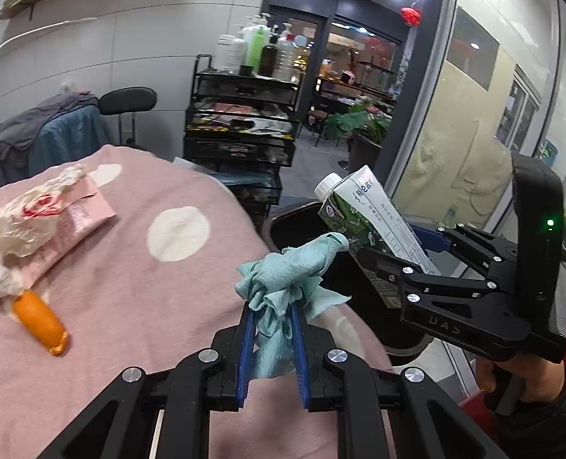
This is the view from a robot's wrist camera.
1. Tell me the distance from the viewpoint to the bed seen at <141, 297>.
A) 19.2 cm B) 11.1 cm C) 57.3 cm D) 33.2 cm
A)
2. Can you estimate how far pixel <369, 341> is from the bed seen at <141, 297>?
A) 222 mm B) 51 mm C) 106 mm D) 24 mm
A)
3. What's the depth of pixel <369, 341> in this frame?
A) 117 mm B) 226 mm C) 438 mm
B)
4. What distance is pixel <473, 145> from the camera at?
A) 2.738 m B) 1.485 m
B)
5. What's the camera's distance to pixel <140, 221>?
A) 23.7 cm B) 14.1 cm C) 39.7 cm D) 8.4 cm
A)
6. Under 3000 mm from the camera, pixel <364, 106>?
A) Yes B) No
A)
